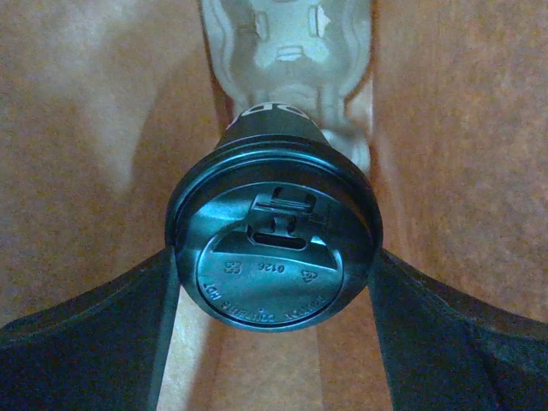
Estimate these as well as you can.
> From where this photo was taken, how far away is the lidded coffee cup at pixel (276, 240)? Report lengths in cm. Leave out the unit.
11.7
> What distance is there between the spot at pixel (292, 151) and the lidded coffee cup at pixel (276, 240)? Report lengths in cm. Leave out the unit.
2.8
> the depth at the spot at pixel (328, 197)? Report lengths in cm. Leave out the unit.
11.2
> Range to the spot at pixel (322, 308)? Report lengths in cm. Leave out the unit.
12.3
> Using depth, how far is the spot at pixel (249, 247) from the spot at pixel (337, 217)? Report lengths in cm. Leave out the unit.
2.9
